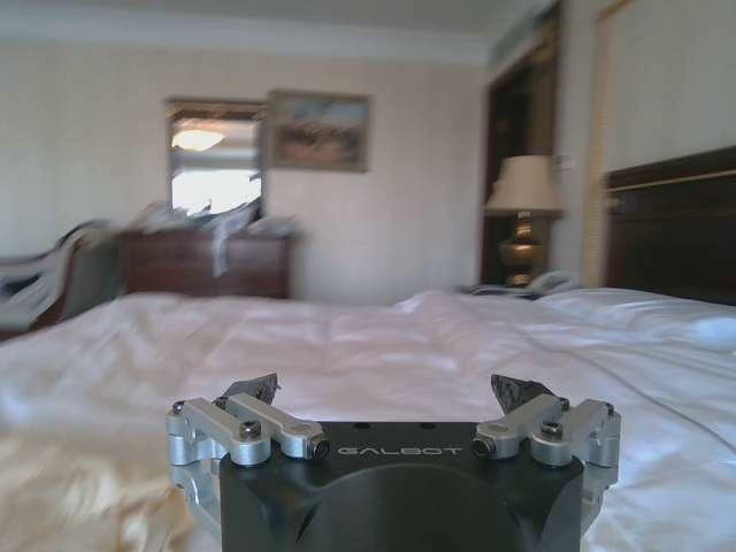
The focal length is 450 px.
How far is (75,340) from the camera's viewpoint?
109.1 cm

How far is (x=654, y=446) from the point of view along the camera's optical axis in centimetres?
50.2

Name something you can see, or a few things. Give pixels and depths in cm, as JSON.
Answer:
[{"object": "clothes", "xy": [70, 493], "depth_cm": 42.1}]

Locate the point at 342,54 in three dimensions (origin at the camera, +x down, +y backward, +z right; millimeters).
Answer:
(-1788, -3570, -165)

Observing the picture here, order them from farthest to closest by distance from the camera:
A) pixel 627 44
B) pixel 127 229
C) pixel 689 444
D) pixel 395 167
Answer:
pixel 395 167, pixel 127 229, pixel 627 44, pixel 689 444

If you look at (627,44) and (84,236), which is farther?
(84,236)

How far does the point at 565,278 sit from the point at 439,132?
1.964 meters

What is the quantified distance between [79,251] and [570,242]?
2939 millimetres

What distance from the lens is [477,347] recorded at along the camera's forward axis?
3.082 ft

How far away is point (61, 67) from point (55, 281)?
1.721 metres

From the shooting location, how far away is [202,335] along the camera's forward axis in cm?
119.0

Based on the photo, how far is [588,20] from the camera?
7.640 feet

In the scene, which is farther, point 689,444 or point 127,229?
point 127,229

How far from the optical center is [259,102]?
11.554 feet

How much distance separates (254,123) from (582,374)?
3355 mm

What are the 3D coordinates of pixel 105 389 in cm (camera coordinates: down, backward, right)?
(18.5, -74.8, -43.2)

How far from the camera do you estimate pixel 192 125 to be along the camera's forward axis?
136.43 inches

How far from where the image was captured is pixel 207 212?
326.1 centimetres
